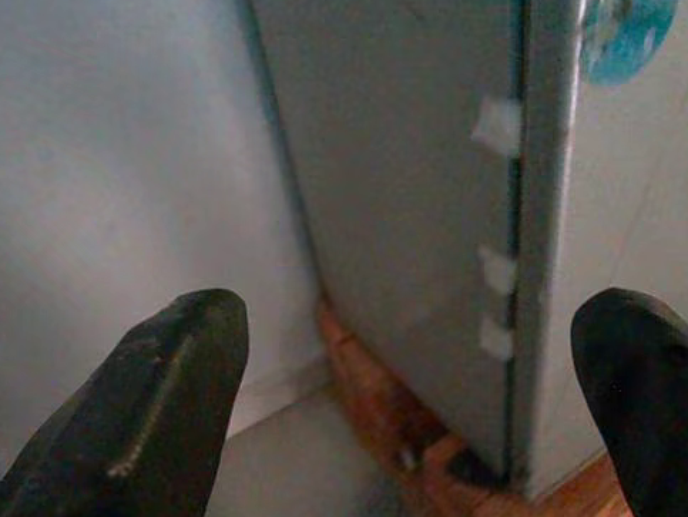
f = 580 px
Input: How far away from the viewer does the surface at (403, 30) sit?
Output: 16.9in
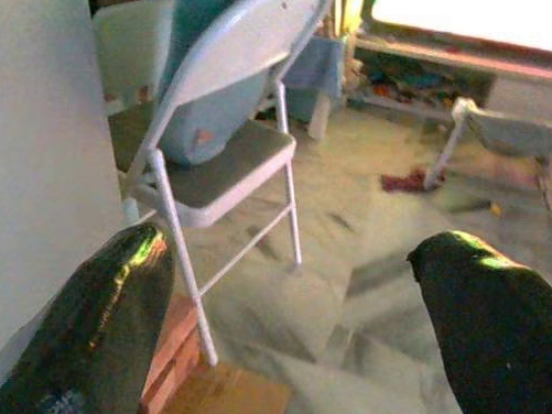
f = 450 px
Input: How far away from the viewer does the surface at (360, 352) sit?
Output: 41.2in
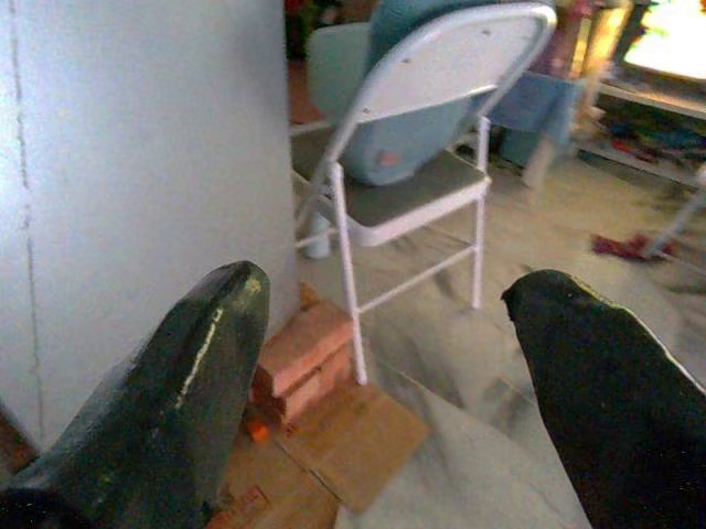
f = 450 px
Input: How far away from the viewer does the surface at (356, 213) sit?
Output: 33.0in
